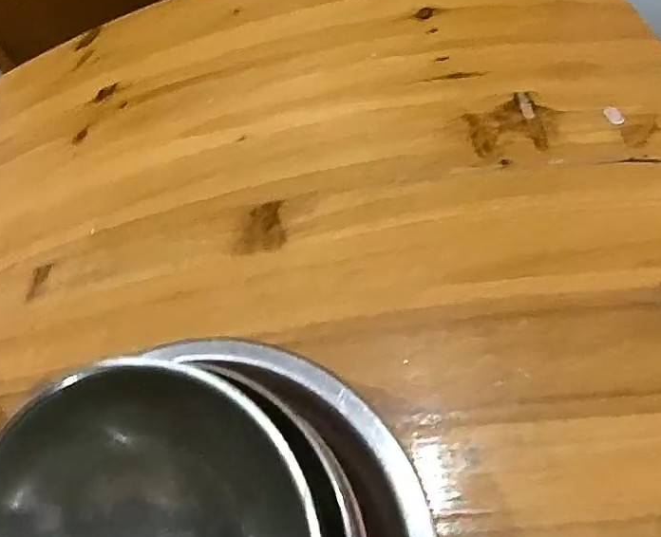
Please tell me the depth of the spot at pixel (x=172, y=239) as seen from the camera.
Options: 7.6 cm | 28.8 cm | 14.8 cm
=> 28.8 cm
Which has more distance from the camera: the spot at pixel (x=624, y=324) or the spot at pixel (x=551, y=9)?
Options: the spot at pixel (x=551, y=9) | the spot at pixel (x=624, y=324)
=> the spot at pixel (x=551, y=9)
Which one is closer up, the spot at pixel (x=513, y=120) or the spot at pixel (x=231, y=413)?
Options: the spot at pixel (x=513, y=120) | the spot at pixel (x=231, y=413)
=> the spot at pixel (x=231, y=413)
i need the depth for the spot at pixel (x=452, y=439)
Options: 10.8 cm | 19.1 cm
=> 19.1 cm
Q: distance between the spot at pixel (x=218, y=208) and the spot at pixel (x=452, y=439)?
Options: 16.7 cm | 7.9 cm
=> 16.7 cm
Let me know the depth of the spot at pixel (x=218, y=208).
Options: 47.3 cm | 29.2 cm
=> 29.2 cm
Find the distance between the spot at pixel (x=624, y=324) and the spot at pixel (x=551, y=9).
Options: 24.6 cm | 13.3 cm | 45.6 cm | 84.5 cm
=> 24.6 cm
